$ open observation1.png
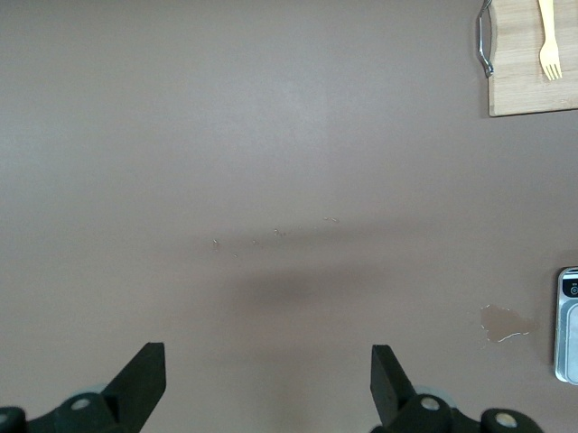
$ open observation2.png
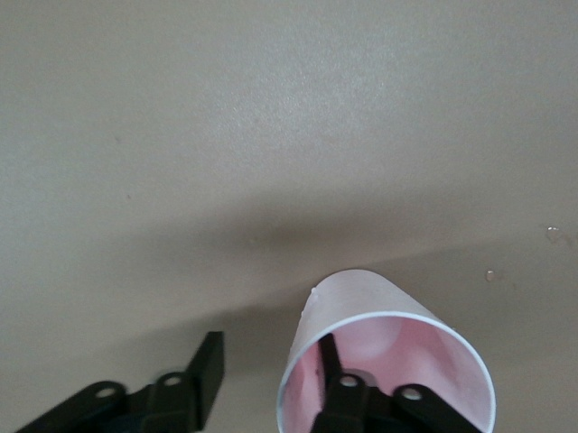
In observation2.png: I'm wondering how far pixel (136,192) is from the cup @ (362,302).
Just about 13.2 cm.
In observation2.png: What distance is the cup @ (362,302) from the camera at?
13.5 cm from the camera.
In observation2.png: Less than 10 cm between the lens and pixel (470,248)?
No.
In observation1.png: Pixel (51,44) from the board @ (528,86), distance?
Somewhere around 73.0 cm.
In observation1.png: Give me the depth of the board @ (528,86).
Looks like 52.4 cm.
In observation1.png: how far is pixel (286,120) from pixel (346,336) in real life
approx 37.8 cm
